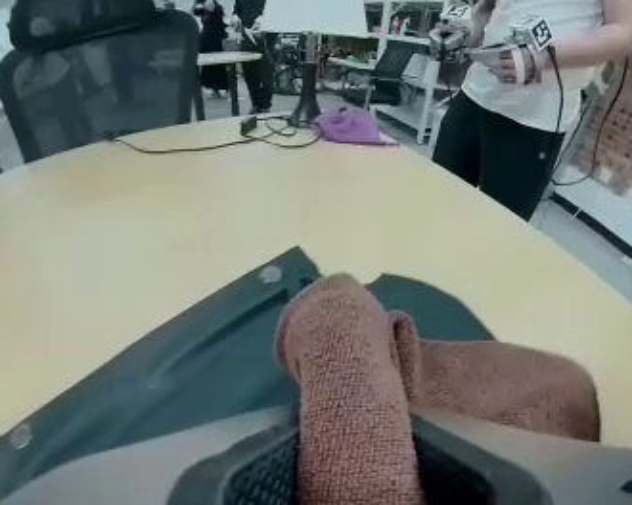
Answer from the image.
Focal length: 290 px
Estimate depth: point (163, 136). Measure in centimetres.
57.1 centimetres.

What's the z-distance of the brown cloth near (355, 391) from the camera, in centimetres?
8.0 centimetres.

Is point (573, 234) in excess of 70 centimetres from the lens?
Yes.

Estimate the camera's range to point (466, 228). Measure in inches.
13.6 inches.

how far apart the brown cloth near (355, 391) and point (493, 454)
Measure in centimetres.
4.2 centimetres.

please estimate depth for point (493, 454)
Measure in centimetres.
5.5 centimetres.

